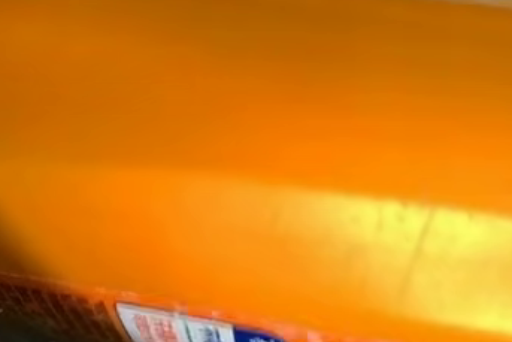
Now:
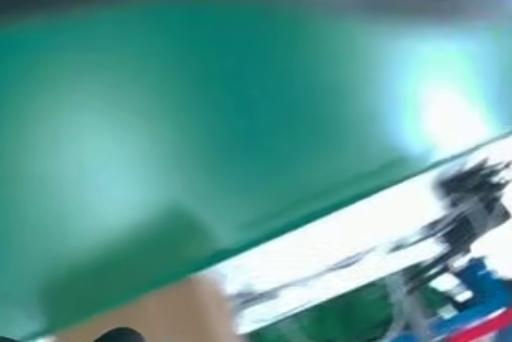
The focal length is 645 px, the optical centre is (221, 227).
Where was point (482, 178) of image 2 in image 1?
hidden
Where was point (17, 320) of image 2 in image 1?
out of view
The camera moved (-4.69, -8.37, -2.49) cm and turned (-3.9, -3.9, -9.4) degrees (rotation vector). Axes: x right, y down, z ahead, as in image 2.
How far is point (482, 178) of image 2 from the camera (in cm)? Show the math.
In image 1: hidden, so can't triangulate
Depth ≈ 91.3 cm
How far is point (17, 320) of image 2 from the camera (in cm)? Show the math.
In image 1: out of view, so can't triangulate
Depth ≈ 77.9 cm
